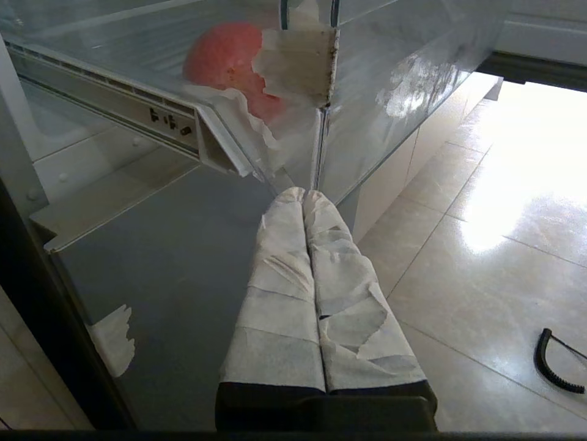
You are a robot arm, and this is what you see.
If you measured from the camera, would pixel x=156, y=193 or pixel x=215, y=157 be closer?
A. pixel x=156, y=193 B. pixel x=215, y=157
B.
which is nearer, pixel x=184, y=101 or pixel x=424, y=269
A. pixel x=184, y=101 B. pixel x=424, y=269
A.
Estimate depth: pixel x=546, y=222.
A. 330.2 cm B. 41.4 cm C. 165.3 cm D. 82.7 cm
C.
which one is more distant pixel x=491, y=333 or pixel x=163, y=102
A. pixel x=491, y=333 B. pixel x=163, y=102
A.
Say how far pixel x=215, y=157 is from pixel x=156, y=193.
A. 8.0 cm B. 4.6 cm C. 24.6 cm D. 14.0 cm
D.
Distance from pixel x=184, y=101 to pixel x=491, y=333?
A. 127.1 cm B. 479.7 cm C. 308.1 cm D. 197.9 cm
A.
